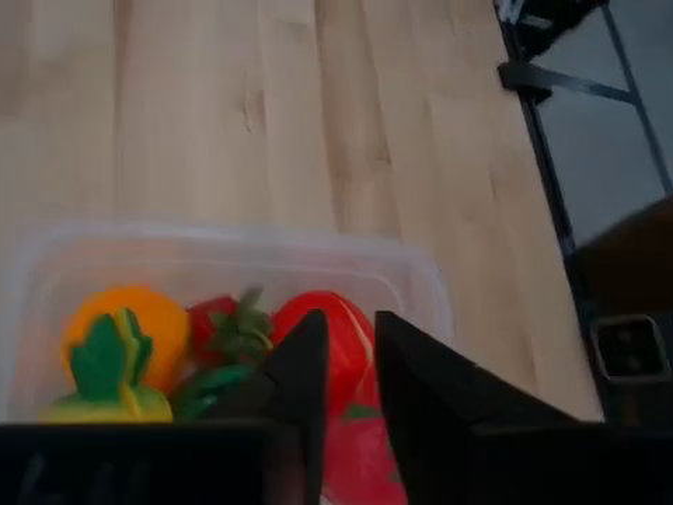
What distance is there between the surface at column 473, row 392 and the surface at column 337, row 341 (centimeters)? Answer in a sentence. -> Taking depth into account, the surface at column 473, row 392 and the surface at column 337, row 341 are 13.9 cm apart.
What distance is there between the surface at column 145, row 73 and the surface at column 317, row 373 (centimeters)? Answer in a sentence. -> Taking depth into account, the surface at column 145, row 73 and the surface at column 317, row 373 are 28.7 cm apart.
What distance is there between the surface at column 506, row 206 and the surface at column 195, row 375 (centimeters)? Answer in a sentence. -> Taking depth into account, the surface at column 506, row 206 and the surface at column 195, row 375 are 30.4 cm apart.
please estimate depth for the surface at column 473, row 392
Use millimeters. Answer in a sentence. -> The z-distance from the camera to the surface at column 473, row 392 is 67 mm.
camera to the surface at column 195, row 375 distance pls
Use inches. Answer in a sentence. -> In camera coordinates, the surface at column 195, row 375 has a depth of 7.6 in.
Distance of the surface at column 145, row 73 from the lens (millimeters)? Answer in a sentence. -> Relative to the camera, the surface at column 145, row 73 sits at a depth of 293 mm.
